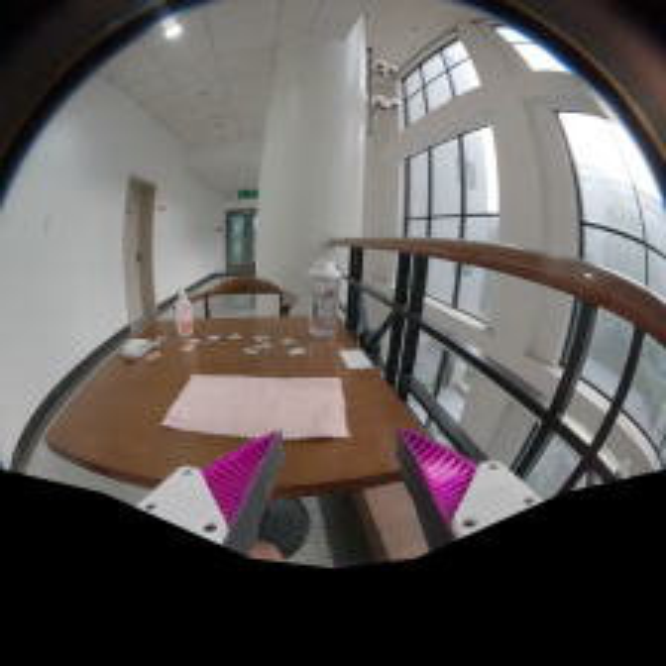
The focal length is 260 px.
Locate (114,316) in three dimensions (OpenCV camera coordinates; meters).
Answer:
(-2.704, -0.192, 2.322)

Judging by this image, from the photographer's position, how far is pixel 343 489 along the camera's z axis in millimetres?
281

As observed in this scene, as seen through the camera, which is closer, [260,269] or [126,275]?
[260,269]

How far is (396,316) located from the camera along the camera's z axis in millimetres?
798

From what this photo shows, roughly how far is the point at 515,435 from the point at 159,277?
589.8 cm

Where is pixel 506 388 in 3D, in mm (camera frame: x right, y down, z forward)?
(292, 94, 359)

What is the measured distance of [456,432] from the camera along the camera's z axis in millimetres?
504

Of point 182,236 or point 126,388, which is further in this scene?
point 182,236

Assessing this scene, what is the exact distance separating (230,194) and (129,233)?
446.3cm

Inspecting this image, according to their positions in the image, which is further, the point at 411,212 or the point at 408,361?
the point at 411,212

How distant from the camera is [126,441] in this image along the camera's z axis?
10.57 inches

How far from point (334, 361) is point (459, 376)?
4135 millimetres

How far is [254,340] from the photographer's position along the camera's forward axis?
2.255 feet

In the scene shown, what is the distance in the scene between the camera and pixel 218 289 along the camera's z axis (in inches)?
53.36

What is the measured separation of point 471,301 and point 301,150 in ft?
12.522

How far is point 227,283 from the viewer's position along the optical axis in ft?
4.520

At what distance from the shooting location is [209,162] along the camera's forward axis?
13.226 ft

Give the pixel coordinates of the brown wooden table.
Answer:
(120, 423)
